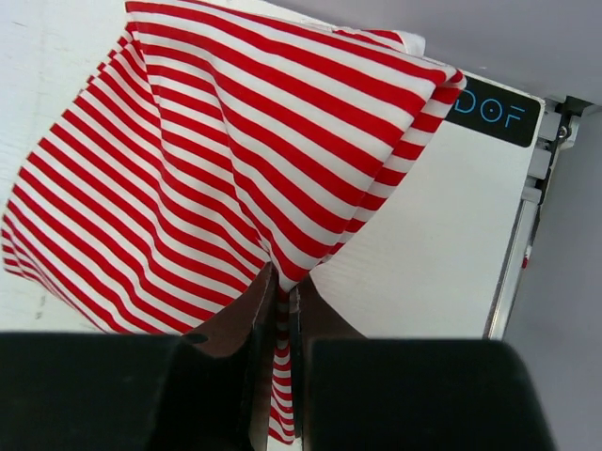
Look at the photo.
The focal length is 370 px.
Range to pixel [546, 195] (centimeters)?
26.5 cm.
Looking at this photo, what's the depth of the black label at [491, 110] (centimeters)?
24.8 cm.
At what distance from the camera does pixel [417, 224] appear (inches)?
9.6 in.
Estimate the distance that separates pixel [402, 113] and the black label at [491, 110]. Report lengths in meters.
0.175 m.
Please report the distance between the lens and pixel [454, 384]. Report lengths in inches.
1.2 in.
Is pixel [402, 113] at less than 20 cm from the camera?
Yes.
